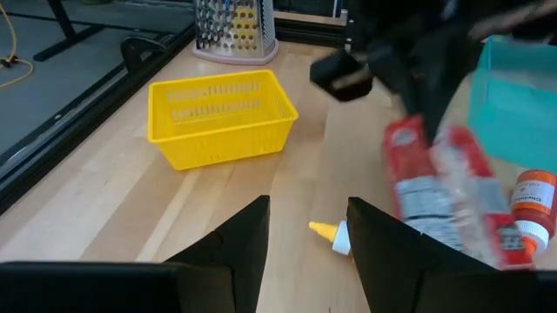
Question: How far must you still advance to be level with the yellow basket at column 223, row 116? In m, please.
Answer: 0.281 meters

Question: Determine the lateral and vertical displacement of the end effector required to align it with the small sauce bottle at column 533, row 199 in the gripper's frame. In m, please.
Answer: right 0.229 meters and down 0.071 meters

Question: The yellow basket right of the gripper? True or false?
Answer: false

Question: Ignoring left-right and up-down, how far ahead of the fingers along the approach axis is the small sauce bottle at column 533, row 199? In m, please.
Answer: 0.140 meters

